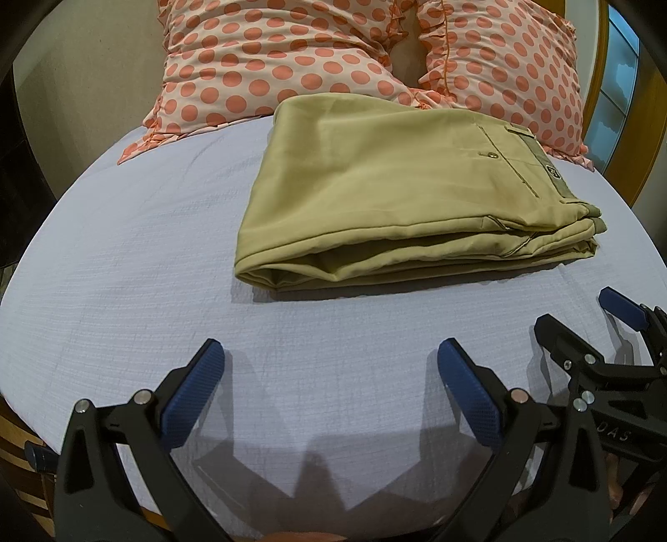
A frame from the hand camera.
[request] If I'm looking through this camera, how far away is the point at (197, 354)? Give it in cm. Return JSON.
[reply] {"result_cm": 9.2}
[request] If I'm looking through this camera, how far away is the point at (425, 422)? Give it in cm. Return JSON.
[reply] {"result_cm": 9.5}
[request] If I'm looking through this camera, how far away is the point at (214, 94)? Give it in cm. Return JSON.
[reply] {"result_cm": 26.6}
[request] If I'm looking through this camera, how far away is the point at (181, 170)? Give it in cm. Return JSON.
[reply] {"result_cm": 22.5}
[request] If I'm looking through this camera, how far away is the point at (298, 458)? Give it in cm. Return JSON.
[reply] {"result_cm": 8.6}
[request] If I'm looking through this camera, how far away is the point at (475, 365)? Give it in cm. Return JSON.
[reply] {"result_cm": 8.2}
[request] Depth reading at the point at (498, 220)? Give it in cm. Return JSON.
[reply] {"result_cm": 12.5}
